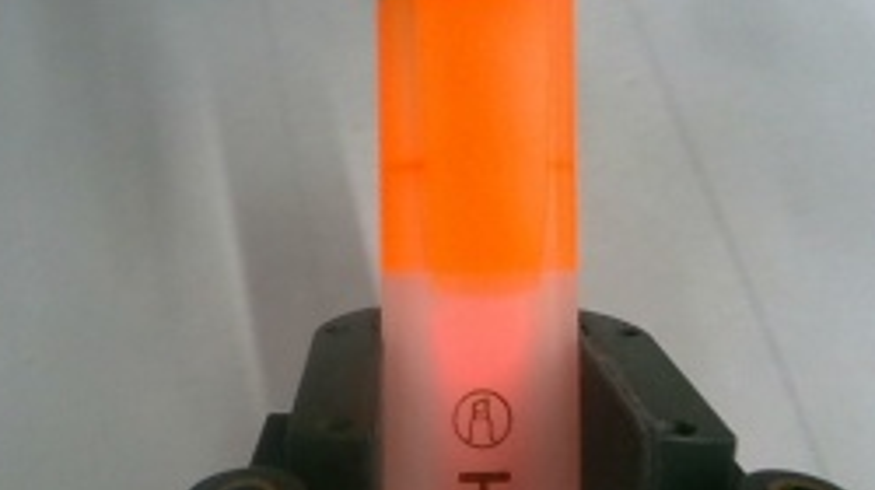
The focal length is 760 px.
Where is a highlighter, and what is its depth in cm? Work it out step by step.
Location: (477, 421)
Endpoints: (385, 346), (574, 344)
Size in the image = √((574 - 385)² + (346 - 344)²) = 189 px
Actual size ≈ 2.0 cm
Distance from the camera = focal length · actual size / size in the image = 760 · 2.0 / 189 = 8.0 cm
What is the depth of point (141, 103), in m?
0.167
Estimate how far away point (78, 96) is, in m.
0.166
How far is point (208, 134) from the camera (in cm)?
16.5
